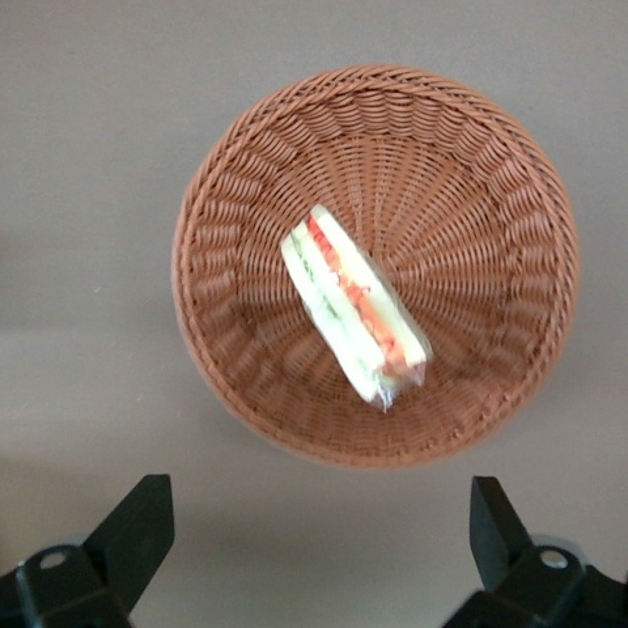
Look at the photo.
how wide the round reddish-brown basket @ (223, 196) is? Answer in a sentence. Answer: The estimated width of the round reddish-brown basket @ (223, 196) is 11.4 inches.
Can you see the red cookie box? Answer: No
